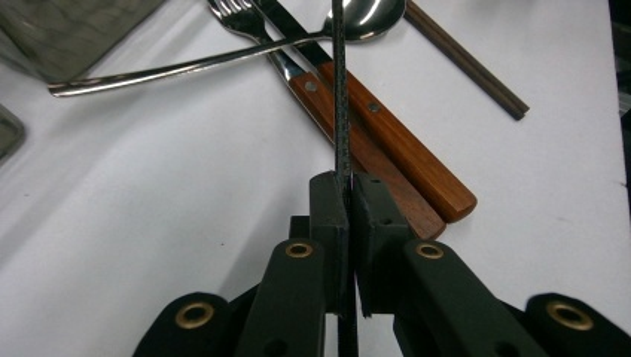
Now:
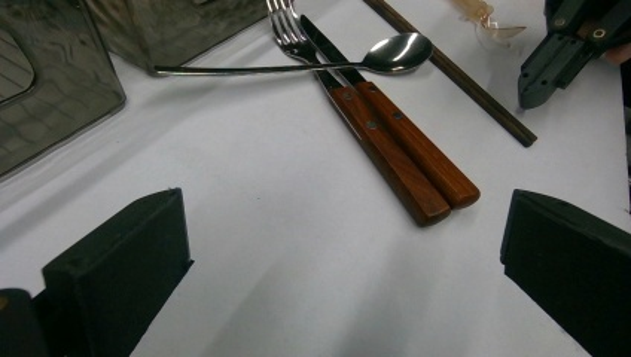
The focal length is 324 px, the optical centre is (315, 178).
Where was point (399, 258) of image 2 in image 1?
hidden
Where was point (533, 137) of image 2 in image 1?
[525, 108]
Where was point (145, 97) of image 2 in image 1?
[52, 120]
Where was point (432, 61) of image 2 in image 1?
[405, 18]
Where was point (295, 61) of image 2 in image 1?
[240, 41]
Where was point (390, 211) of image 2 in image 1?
hidden
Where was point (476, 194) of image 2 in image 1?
[473, 203]
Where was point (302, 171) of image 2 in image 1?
[270, 197]
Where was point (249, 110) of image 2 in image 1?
[192, 120]
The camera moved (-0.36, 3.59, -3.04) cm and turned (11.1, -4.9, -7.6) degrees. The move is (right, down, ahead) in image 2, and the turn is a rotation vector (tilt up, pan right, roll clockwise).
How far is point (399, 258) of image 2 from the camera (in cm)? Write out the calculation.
Same point in image 1: hidden, so can't triangulate
Depth ~ 14.1 cm
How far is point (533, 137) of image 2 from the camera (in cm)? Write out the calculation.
Same point in image 1: (525, 108)
Lens distortion: small
Without the rotation = (525, 108) rotated by (-11.1, 4.9, 7.6) degrees = (567, 201)
Disparity in y = 201 - 137 = 64 px
Pixels from centre = 201 - 178 = 23 px
Depth = (focal length * move down - pixels from centre * move ahead) / disparity = (324 * 3.59 - 23 * (-3.04)) / 64 = (1163.16 - (-69.92)) / 64 = 1233.08 / 64 = 19.3 cm
